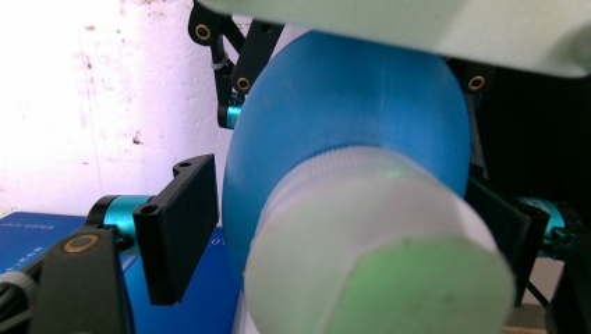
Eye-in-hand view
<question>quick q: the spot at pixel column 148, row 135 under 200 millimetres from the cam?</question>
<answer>nope</answer>
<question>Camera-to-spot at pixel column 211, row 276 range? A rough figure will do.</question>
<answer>243 millimetres</answer>
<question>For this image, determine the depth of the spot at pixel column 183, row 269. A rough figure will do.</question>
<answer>80 millimetres</answer>
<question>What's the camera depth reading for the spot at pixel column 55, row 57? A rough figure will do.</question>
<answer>265 millimetres</answer>
